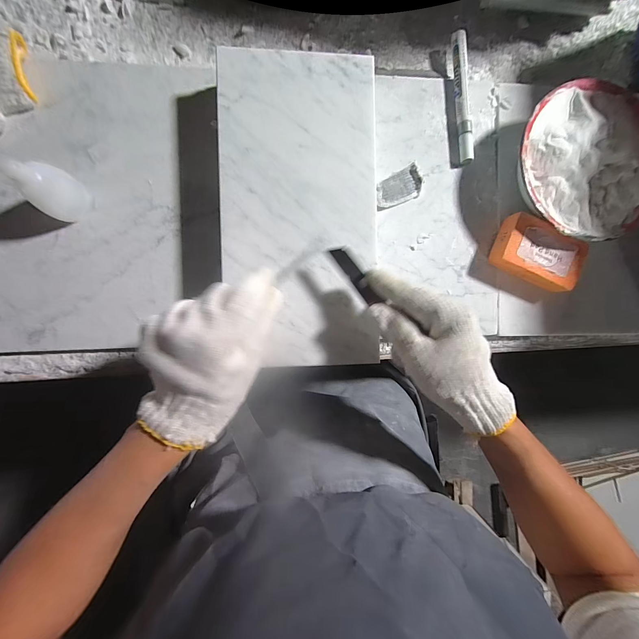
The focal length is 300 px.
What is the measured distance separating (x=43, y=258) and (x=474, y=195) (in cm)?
48.7

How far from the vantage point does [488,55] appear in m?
0.375

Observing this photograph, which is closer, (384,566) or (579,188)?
(384,566)

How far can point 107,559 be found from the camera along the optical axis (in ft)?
0.767

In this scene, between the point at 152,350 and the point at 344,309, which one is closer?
the point at 152,350

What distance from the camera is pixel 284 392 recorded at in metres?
0.414

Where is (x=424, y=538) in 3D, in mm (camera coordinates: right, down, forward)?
(65, 135, 185)

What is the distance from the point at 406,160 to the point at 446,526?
358 mm

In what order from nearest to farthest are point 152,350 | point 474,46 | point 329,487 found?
point 152,350, point 329,487, point 474,46

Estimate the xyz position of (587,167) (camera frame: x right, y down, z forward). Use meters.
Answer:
(0.291, -0.165, 0.326)

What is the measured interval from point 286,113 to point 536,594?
40.3cm

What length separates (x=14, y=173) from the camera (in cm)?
24.6

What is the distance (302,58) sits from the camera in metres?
0.292

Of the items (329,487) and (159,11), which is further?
(159,11)

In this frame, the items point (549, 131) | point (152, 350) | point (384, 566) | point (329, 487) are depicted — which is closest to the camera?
point (384, 566)

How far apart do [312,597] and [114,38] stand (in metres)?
0.535

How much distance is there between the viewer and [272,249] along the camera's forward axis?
29.0 cm

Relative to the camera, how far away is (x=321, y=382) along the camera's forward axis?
0.449 m

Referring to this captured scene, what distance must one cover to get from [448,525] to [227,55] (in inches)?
17.11

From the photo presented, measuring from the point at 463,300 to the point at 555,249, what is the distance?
110mm

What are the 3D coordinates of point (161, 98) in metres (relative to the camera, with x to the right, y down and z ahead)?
(-0.171, -0.239, 0.326)

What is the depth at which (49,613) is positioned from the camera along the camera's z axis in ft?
0.695

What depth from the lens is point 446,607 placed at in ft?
0.483
